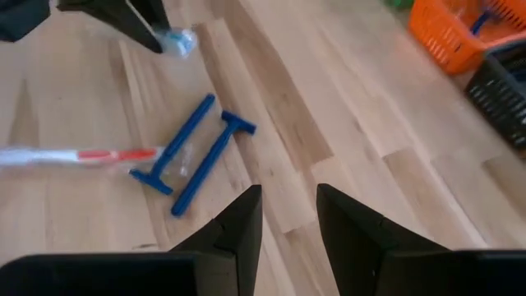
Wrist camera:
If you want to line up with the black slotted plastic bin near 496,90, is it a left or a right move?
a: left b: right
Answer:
b
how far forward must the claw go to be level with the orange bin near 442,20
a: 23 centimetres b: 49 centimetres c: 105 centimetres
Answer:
a
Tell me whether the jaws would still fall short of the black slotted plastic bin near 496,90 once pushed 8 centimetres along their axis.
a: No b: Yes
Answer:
b
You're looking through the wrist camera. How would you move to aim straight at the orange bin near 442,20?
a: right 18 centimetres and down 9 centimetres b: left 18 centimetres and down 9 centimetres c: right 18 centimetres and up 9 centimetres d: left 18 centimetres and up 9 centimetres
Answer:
c
